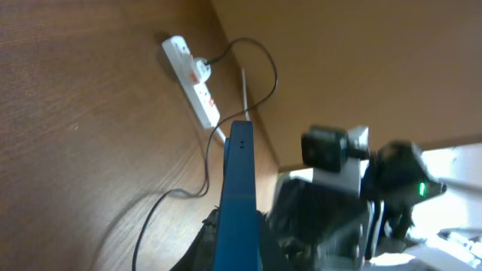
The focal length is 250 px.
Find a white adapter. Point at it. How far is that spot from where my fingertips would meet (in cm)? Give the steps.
Where the fingertips would meet: pixel (239, 222), depth ≈ 9.5 cm
White adapter: pixel (193, 71), depth ≈ 49.5 cm
Forward = object depth - fingertip depth = 49.5 - 9.5 = 40.0 cm
Right of the fingertips ≈ -9.7 cm
Down from the fingertips ≈ -16.4 cm
Total distance = √(forward² + right² + down²) = √(40.0² + (-9.7)² + (-16.4)²) = 44.3 cm
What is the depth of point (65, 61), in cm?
30.7
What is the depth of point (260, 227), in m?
0.077
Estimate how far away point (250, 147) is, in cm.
11.2
